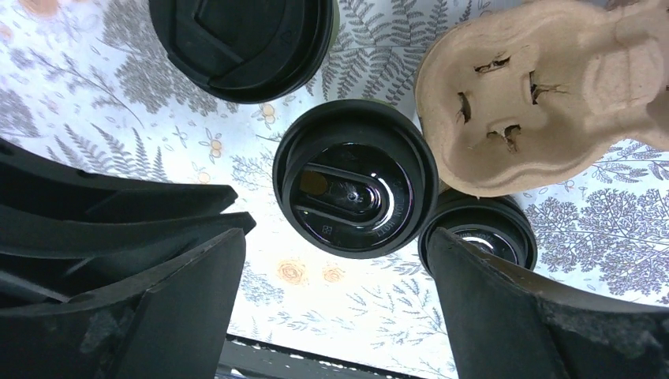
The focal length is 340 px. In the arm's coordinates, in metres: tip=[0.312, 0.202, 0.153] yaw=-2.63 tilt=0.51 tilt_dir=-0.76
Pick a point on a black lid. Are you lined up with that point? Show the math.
Black lid: at (247, 46)
Spot straight below the gripper: (345, 208)
Gap right in the image ≈ -0.044 m
Gap up in the image ≈ 0.077 m
Image right, in the arm's axes = (cos(yaw), sin(yaw)) = (cos(-2.63), sin(-2.63)) = (-0.872, -0.490)
Image up, in the arm's axes = (-sin(yaw), cos(yaw)) = (0.490, -0.872)
Move = gap right · image right + gap up · image up = -0.044 · (-0.872, -0.490) + 0.077 · (0.490, -0.872) = (0.076, -0.046) m
New position = tip + move = (0.312, 0.202) + (0.076, -0.046) = (0.388, 0.156) m
Length of the move = √(0.076² + (-0.046)²) = 0.089 m
Lined up (within 0.02 m)? 0.089 ≥ 0.02, so no
